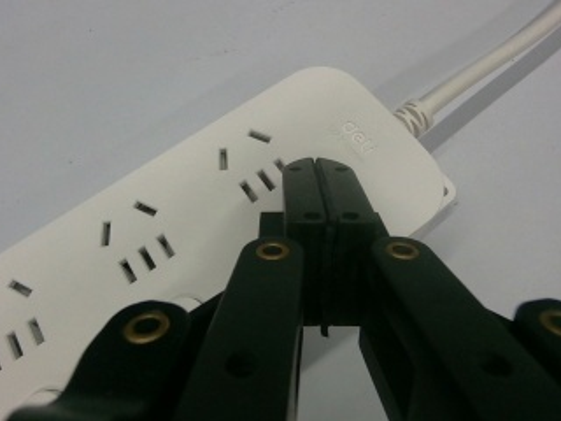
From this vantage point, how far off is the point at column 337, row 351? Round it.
13 cm
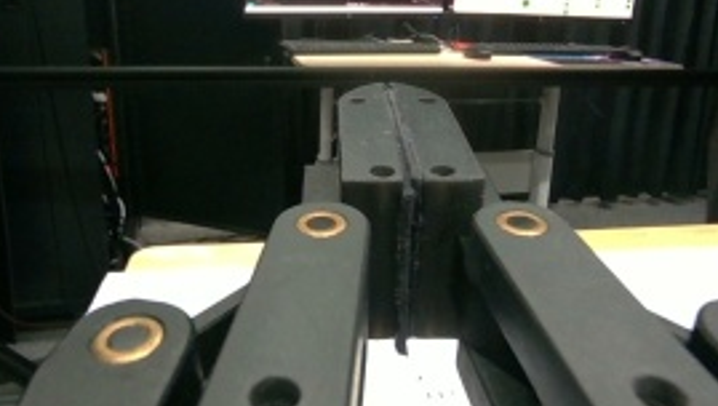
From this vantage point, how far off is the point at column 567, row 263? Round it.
7 cm
